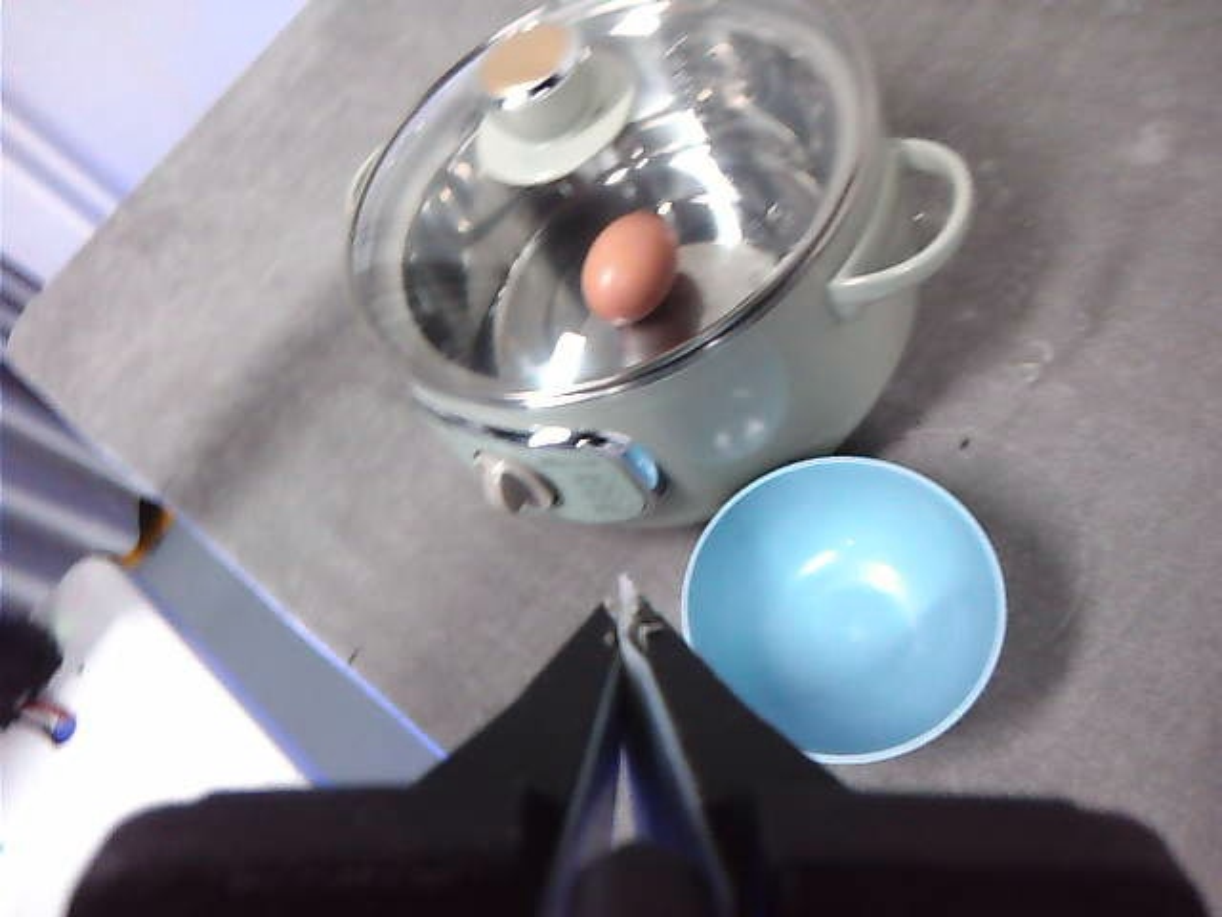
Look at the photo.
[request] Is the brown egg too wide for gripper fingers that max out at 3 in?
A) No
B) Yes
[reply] A
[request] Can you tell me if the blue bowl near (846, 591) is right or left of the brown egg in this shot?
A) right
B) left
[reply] A
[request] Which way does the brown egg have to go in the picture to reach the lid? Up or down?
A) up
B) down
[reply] A
